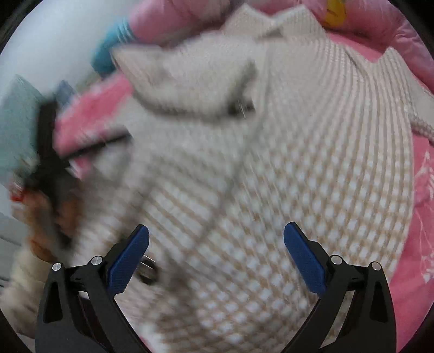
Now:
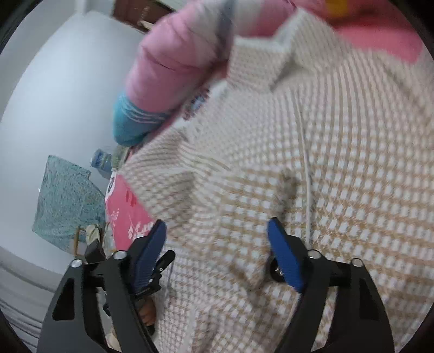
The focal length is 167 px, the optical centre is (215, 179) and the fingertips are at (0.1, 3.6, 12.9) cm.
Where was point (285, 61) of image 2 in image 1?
[273, 29]
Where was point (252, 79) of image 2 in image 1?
[242, 33]
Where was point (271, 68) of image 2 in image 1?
[260, 30]
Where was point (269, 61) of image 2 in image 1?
[261, 26]
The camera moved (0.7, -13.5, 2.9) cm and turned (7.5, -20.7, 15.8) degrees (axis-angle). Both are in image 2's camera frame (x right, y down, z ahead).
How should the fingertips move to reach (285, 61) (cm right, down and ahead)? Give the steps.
Match in image 1: (273, 29)
Lens distortion: too large to triangulate
Depth by eye ≈ 19.3 cm
Right of the camera ≈ 10.8 cm
Down from the camera ≈ -18.1 cm
From the fingertips = (right, down, depth) - fingertips = (10.8, -18.1, 19.3) - (0.1, 3.6, 12.9) = (10.7, -21.7, 6.4) cm
Between the fingers? no
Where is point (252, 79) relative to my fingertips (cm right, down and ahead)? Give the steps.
Match in image 1: (242, 33)
Lens distortion: too large to triangulate
Depth by eye ≈ 24.7 cm
Right of the camera ≈ 6.4 cm
Down from the camera ≈ -17.2 cm
From the fingertips = (right, down, depth) - fingertips = (6.4, -17.2, 24.7) - (0.1, 3.6, 12.9) = (6.3, -20.8, 11.8) cm
Between the fingers? no
